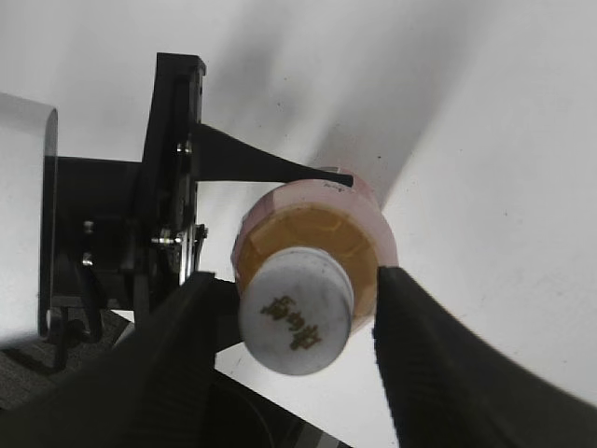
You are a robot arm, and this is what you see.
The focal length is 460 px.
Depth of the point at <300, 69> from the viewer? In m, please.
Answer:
0.322 m
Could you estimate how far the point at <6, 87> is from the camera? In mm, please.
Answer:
359 mm
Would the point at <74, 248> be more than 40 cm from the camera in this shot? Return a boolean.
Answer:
false
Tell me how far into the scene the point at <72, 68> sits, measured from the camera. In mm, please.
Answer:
348 mm
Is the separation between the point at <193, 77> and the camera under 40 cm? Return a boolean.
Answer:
true
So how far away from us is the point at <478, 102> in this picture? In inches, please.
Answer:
12.1 in
